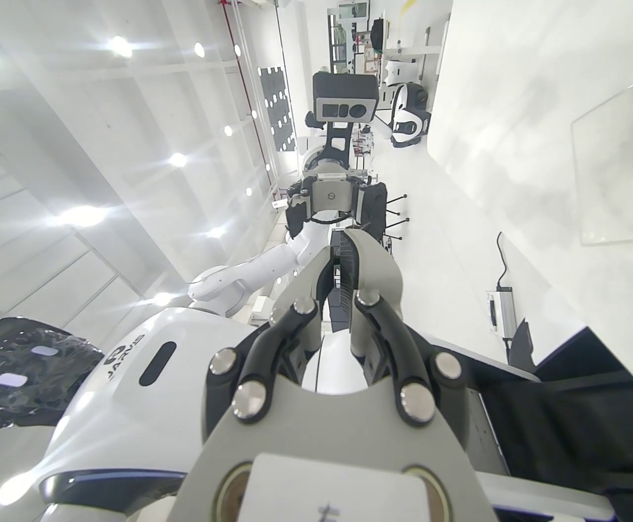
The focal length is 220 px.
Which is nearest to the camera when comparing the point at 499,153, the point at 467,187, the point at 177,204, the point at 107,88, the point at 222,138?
the point at 499,153

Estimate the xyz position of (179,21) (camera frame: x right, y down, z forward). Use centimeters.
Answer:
(-315.7, -453.0, 444.8)

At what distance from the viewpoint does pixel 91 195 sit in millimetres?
3297

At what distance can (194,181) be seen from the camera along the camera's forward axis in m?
4.87

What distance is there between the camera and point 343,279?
0.12 meters

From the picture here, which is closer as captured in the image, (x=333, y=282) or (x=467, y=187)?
(x=333, y=282)

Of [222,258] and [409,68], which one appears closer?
[409,68]

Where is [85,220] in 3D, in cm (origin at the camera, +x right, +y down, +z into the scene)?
(-367.9, -35.6, 324.2)

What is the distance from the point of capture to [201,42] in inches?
194.85

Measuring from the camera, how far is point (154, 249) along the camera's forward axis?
162.47 inches

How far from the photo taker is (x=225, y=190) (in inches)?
222.85

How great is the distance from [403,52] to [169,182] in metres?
4.59

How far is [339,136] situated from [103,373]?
507 mm

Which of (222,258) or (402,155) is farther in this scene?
(222,258)

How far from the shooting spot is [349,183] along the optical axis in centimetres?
25.4

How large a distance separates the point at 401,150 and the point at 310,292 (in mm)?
3955

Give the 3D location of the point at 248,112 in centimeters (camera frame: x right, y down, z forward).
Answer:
(-255.8, -390.3, 648.8)

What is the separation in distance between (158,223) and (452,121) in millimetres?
5175

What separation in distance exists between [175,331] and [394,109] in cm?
295.7

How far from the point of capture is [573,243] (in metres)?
0.20

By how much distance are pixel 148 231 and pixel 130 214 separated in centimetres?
38.2

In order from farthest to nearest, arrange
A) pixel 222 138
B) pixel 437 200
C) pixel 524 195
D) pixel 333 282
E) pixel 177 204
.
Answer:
pixel 222 138 → pixel 177 204 → pixel 437 200 → pixel 524 195 → pixel 333 282

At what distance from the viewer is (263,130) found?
6866 mm
